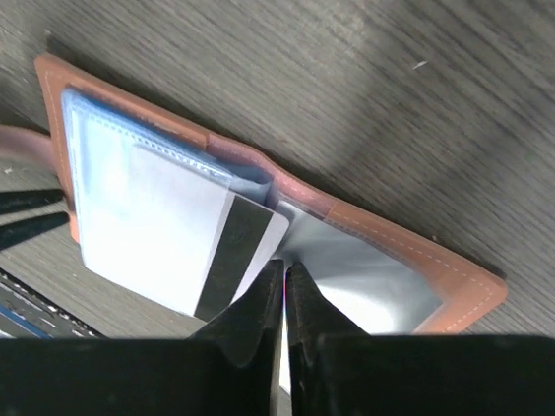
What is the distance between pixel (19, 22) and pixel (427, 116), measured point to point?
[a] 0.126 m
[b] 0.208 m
[a] 0.126 m
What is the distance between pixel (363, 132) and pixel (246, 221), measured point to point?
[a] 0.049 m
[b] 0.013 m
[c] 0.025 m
[a] 0.049 m
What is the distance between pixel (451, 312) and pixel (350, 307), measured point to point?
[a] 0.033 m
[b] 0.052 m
[a] 0.033 m
